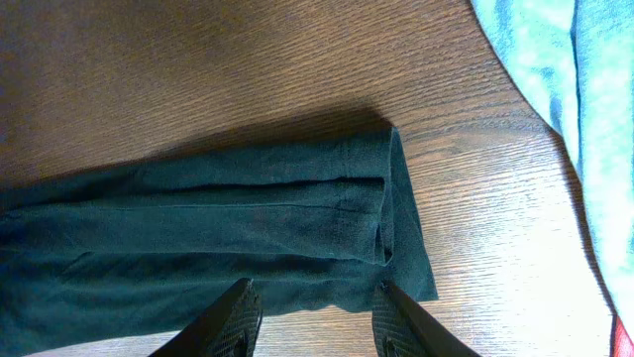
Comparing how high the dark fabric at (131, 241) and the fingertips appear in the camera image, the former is higher.
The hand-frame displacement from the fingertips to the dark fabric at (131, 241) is 5.3 inches left, 2.7 inches down and 4.8 inches forward.
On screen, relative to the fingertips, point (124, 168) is higher.
